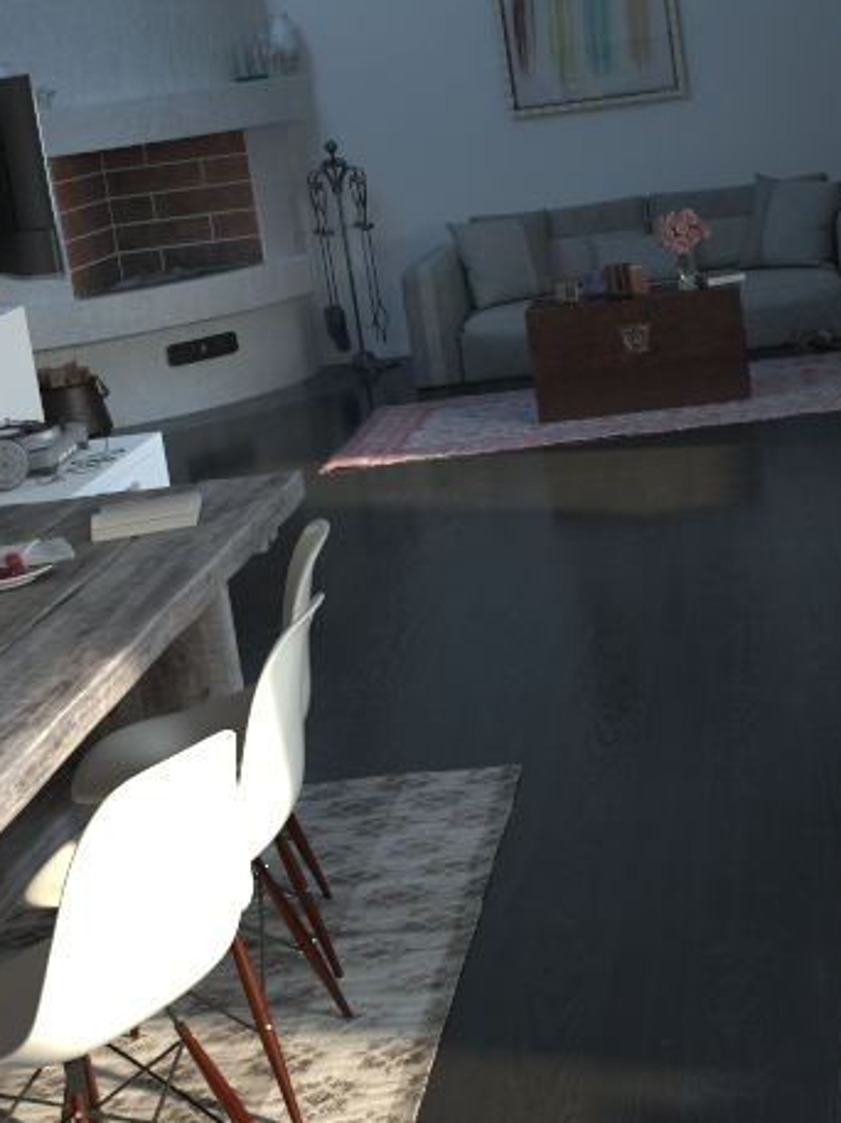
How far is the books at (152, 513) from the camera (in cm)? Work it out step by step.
Edge pixels: (91, 524), (201, 505)
Real size ≈ 22.5 cm
Apparent size = sqrt((201 - 91)^2 + (524 - 505)^2) = 112 px
Focal length ≈ 2180 px
Distance = focal length * real size / apparent size = 2180 * 22.5 / 112 = 437.9 cm
